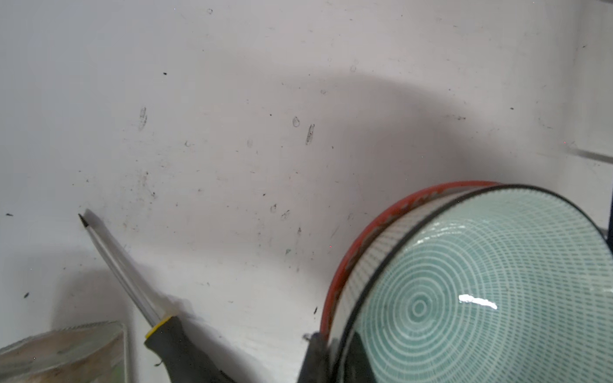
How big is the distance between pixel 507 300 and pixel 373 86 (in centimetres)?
12.2

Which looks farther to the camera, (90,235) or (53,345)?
(90,235)

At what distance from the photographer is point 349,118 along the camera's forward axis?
16.9 centimetres

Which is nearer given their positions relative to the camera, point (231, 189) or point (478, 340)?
point (478, 340)

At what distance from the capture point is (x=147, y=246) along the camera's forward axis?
0.177 metres

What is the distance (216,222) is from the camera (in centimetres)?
17.4

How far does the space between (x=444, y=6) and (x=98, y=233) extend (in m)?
0.236

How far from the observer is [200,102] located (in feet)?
0.586

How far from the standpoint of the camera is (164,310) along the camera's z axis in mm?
173

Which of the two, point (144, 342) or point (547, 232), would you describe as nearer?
point (547, 232)

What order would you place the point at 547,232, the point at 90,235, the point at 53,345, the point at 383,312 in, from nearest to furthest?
the point at 547,232, the point at 383,312, the point at 53,345, the point at 90,235

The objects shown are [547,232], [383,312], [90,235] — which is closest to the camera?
[547,232]

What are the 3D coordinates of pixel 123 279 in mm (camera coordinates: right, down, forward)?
(-99, 45, 174)

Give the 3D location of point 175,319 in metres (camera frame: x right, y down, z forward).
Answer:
(-0.067, 0.062, 0.164)

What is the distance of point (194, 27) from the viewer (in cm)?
18.2

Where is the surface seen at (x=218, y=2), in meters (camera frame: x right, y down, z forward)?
(-0.053, -0.108, 0.181)

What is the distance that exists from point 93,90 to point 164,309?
0.127m

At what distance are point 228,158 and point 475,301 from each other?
145 mm

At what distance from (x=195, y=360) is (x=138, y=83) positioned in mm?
148

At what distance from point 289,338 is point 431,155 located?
12.4cm

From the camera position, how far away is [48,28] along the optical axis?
19.1 cm

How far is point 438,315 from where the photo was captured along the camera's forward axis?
13.3 centimetres

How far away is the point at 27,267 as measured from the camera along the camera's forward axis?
18.3 centimetres
